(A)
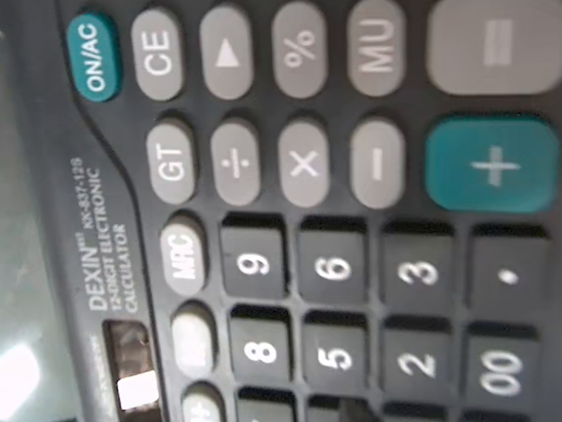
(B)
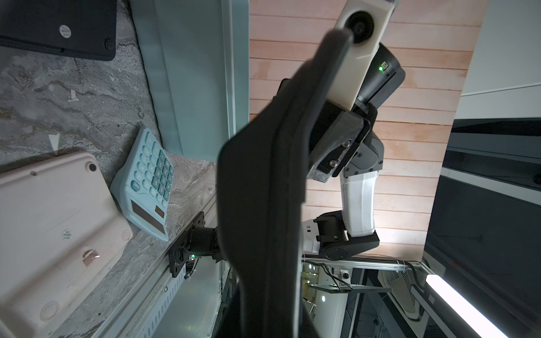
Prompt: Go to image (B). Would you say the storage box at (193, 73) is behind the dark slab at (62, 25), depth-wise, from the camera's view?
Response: yes

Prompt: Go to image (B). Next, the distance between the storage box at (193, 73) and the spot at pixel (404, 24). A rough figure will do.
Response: 78 cm

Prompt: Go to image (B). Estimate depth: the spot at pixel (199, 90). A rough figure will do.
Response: 29 cm

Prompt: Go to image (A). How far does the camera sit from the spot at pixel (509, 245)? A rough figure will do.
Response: 11 cm

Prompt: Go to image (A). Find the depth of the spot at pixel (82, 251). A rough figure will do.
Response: 13 cm

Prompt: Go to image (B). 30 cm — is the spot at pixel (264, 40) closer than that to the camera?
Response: no

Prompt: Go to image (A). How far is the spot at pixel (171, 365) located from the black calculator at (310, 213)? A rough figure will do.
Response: 5 cm

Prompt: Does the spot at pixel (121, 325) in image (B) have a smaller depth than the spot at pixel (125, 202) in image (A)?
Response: no

